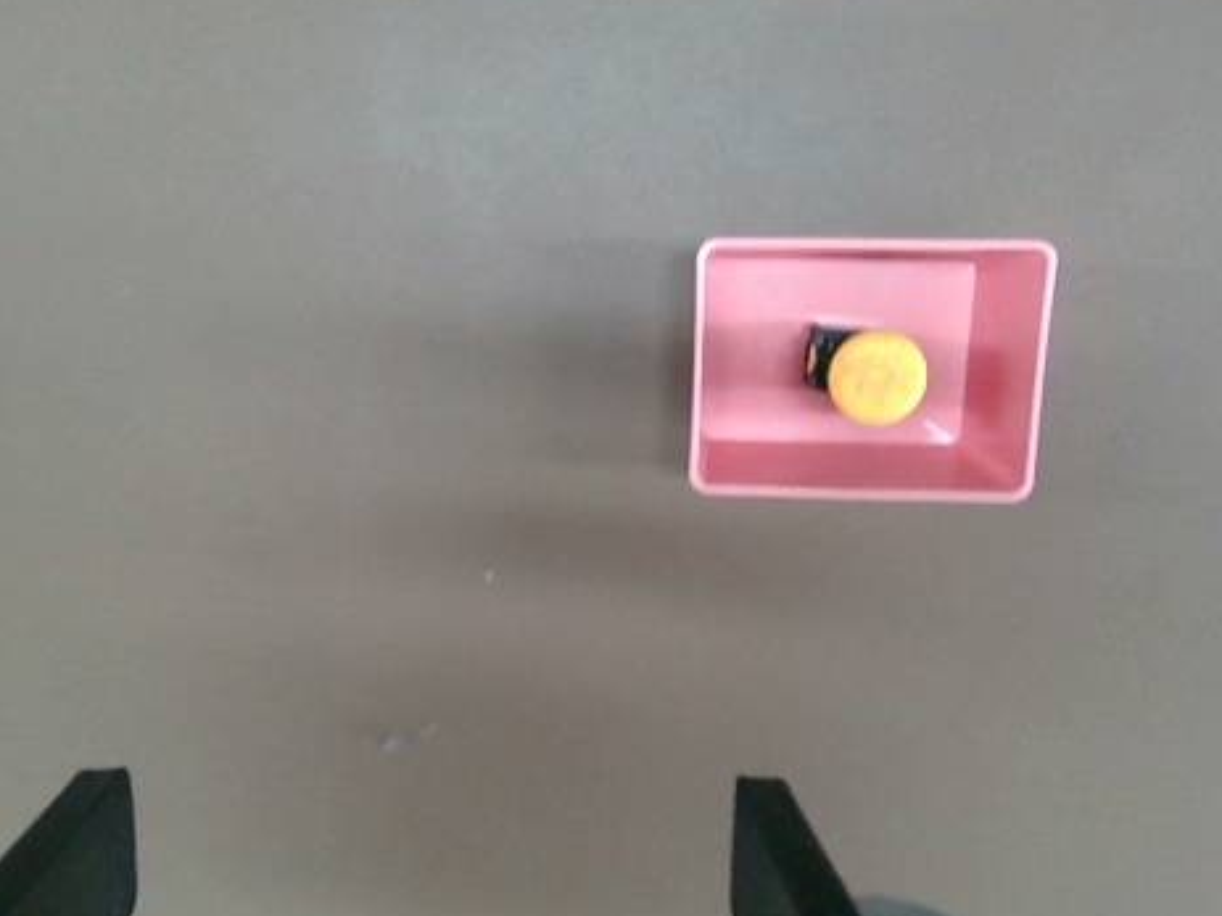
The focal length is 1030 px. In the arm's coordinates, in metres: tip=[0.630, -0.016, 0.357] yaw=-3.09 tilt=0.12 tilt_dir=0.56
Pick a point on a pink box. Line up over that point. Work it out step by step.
Pink box: pixel (771, 439)
Spot straight below the gripper: (558, 424)
Offset right in the image ≈ 0.106 m
Offset up in the image ≈ -0.006 m
Image right, in the arm's axes = (cos(yaw), sin(yaw)) = (cos(-3.09), sin(-3.09)) = (-0.999, -0.052)
Image up, in the arm's axes = (-sin(yaw), cos(yaw)) = (0.052, -0.999)
Move = offset right * image right + offset up * image up = 0.106 * (-0.999, -0.052) + (-0.006) * (0.052, -0.999) = (-0.106, 0.000) m
Goal = tip + move = (0.630, -0.016) + (-0.106, 0.000) = (0.524, -0.016) m
Length of the move = sqrt((-0.106)^2 + 0.000^2) = 0.106 m
Lined up before moving (within 0.02 m)? 0.106 >= 0.02, so no
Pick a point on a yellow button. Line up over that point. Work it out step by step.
Yellow button: pixel (877, 376)
Spot straight below the gripper: (558, 424)
Offset right in the image ≈ 0.133 m
Offset up in the image ≈ 0.036 m
Image right, in the arm's axes = (cos(yaw), sin(yaw)) = (cos(-3.09), sin(-3.09)) = (-0.999, -0.052)
Image up, in the arm's axes = (-sin(yaw), cos(yaw)) = (0.052, -0.999)
Move = offset right * image right + offset up * image up = 0.133 * (-0.999, -0.052) + 0.036 * (0.052, -0.999) = (-0.131, -0.043) m
Goal = tip + move = (0.630, -0.016) + (-0.131, -0.043) = (0.499, -0.059) m
Length of the move = sqrt((-0.131)^2 + (-0.043)^2) = 0.138 m
Lined up before moving (within 0.02 m)? 0.138 >= 0.02, so no
